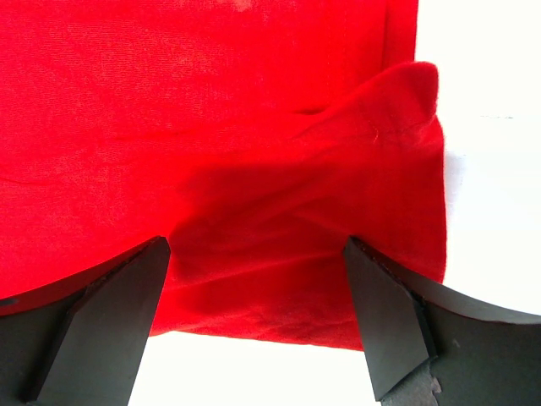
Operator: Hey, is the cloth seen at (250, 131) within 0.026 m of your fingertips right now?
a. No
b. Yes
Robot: a.
